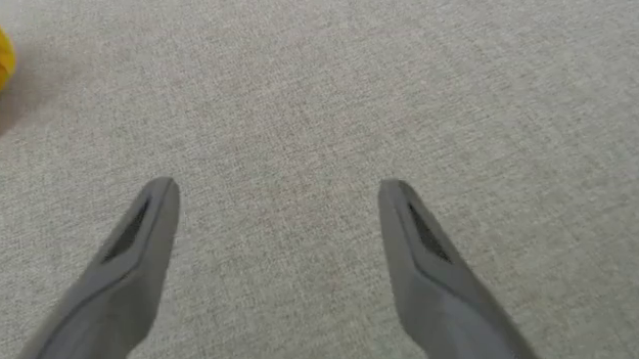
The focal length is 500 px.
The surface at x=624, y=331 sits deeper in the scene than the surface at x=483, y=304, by 54 millimeters.
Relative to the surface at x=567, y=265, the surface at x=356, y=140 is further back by 32 millimeters.
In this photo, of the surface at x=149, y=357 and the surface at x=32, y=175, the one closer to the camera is the surface at x=149, y=357.
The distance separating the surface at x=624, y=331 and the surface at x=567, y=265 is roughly 20 millimeters.
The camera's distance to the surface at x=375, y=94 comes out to 189 millimeters.
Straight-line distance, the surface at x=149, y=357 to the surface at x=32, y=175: 91 millimeters.
